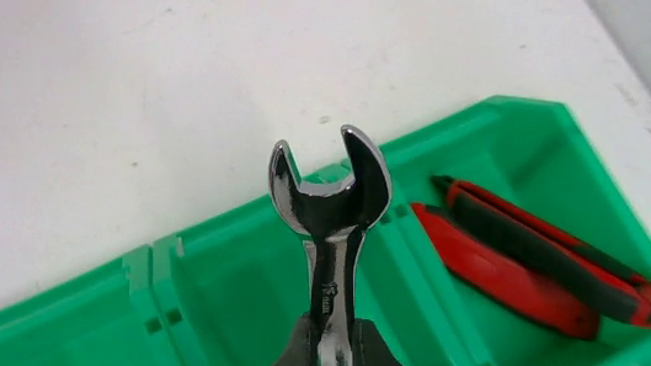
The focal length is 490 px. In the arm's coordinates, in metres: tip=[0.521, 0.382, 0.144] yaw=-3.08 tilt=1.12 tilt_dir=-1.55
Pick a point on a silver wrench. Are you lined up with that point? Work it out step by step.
Silver wrench: pixel (331, 216)
Spot straight below the gripper: (335, 332)
Gap right in the picture ≈ -0.004 m
Gap up in the picture ≈ 0.022 m
Picture right, in the arm's axes = (cos(yaw), sin(yaw)) = (cos(-3.08), sin(-3.08)) = (-0.998, -0.062)
Picture up, in the arm's axes = (-sin(yaw), cos(yaw)) = (0.062, -0.998)
Move = gap right × picture right + gap up × picture up = -0.004 × (-0.998, -0.062) + 0.022 × (0.062, -0.998) = (0.005, -0.022) m
Target = tip + move = (0.521, 0.382) + (0.005, -0.022) = (0.526, 0.360) m
Length of the move = √(0.005² + (-0.022)²) = 0.023 m
Lined up (within 0.02 m)? 0.023 ≥ 0.02, so no
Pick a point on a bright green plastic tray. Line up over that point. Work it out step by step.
Bright green plastic tray: pixel (170, 327)
Spot straight below the gripper: (335, 332)
Gap right in the picture ≈ -0.069 m
Gap up in the picture ≈ 0.011 m
Picture right, in the arm's axes = (cos(yaw), sin(yaw)) = (cos(-3.08), sin(-3.08)) = (-0.998, -0.062)
Picture up, in the arm's axes = (-sin(yaw), cos(yaw)) = (0.062, -0.998)
Move = gap right × picture right + gap up × picture up = -0.069 × (-0.998, -0.062) + 0.011 × (0.062, -0.998) = (0.070, -0.007) m
Target = tip + move = (0.521, 0.382) + (0.070, -0.007) = (0.591, 0.375) m
Length of the move = √(0.070² + (-0.007)²) = 0.070 m
Already lined up (within 0.02 m)? 0.070 ≥ 0.02, so no
